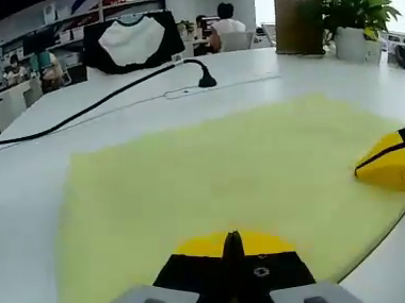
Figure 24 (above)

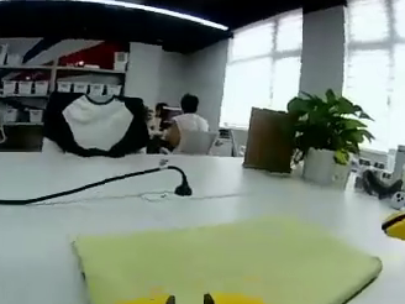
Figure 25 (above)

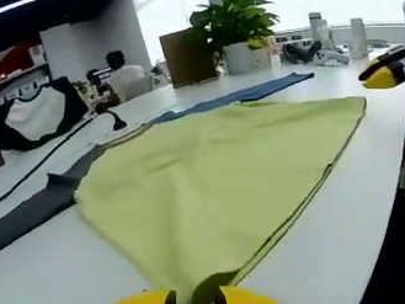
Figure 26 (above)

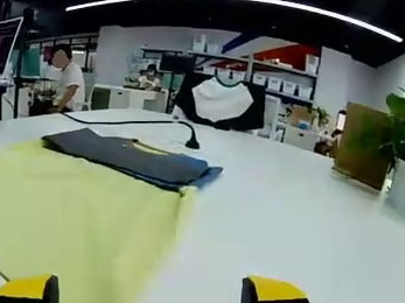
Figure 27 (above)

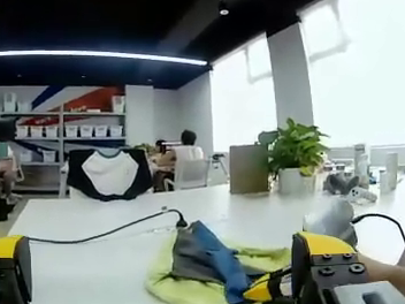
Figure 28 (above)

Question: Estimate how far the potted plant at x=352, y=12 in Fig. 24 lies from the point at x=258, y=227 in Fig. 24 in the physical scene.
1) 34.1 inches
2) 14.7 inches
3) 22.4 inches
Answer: 1) 34.1 inches

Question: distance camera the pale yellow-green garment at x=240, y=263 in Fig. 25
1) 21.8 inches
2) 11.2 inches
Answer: 2) 11.2 inches

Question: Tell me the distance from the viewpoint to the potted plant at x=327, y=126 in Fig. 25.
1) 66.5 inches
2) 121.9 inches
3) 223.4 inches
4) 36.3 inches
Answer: 4) 36.3 inches

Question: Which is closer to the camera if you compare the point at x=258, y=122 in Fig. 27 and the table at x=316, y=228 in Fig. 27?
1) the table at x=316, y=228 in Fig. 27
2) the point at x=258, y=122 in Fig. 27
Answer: 1) the table at x=316, y=228 in Fig. 27

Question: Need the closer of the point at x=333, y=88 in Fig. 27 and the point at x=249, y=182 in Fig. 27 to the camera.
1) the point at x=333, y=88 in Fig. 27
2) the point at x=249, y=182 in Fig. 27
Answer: 2) the point at x=249, y=182 in Fig. 27

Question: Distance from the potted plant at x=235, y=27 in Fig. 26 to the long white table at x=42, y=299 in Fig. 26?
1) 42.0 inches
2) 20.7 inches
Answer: 1) 42.0 inches

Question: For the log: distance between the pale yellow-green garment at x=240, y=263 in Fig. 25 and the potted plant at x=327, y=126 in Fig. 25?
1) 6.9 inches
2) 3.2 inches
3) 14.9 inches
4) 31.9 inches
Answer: 4) 31.9 inches

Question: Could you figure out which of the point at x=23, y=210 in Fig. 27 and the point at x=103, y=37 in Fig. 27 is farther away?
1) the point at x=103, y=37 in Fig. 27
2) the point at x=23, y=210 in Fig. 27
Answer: 1) the point at x=103, y=37 in Fig. 27

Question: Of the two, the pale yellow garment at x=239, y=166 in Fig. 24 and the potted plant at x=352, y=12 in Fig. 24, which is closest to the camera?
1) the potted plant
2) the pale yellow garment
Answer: 2) the pale yellow garment

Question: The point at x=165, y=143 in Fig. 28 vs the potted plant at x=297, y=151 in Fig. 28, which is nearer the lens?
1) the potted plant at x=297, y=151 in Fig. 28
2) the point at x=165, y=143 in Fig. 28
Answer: 1) the potted plant at x=297, y=151 in Fig. 28

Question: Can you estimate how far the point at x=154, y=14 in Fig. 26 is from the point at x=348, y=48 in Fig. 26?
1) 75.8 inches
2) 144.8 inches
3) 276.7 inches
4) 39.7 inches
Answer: 2) 144.8 inches

